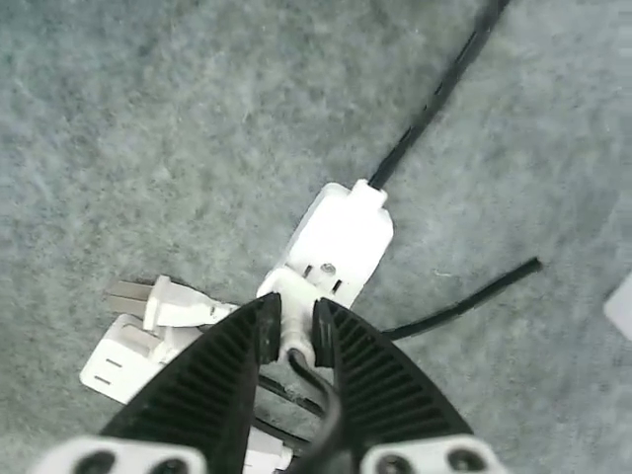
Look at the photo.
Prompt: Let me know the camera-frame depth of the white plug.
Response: 5.5 inches

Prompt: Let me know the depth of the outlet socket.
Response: 5.6 inches

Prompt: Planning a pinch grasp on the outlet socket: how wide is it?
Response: 1.1 inches

